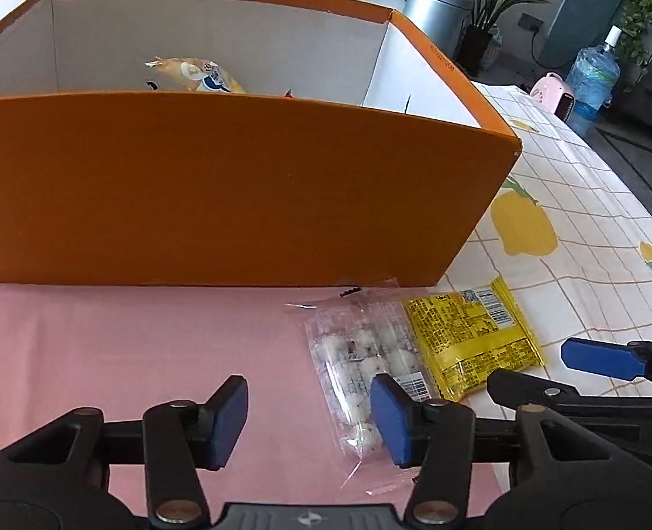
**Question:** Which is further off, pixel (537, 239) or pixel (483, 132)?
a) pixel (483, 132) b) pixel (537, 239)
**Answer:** b

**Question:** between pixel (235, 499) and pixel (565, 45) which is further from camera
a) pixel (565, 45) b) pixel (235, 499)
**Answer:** a

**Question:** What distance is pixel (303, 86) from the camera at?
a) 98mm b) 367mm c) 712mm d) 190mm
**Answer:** b

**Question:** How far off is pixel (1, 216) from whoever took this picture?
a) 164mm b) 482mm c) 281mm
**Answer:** a

